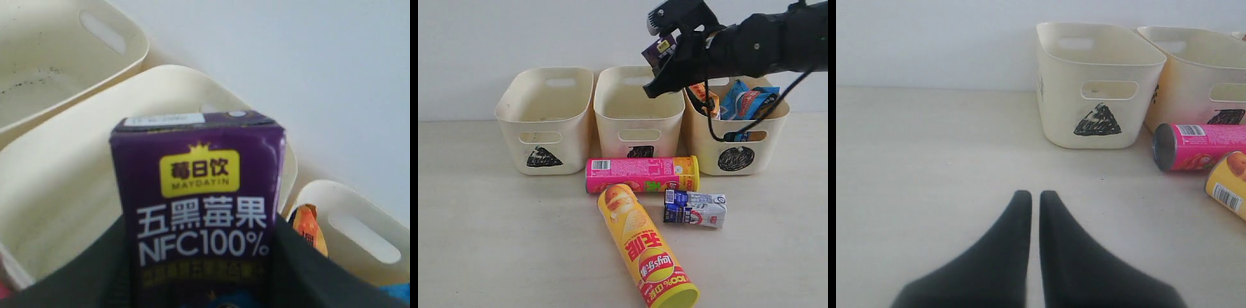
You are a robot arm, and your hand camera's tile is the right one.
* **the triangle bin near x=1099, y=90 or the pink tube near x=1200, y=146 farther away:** triangle bin
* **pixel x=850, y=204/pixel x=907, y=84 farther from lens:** pixel x=907, y=84
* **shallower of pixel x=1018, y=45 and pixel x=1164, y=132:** pixel x=1164, y=132
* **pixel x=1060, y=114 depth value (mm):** 468
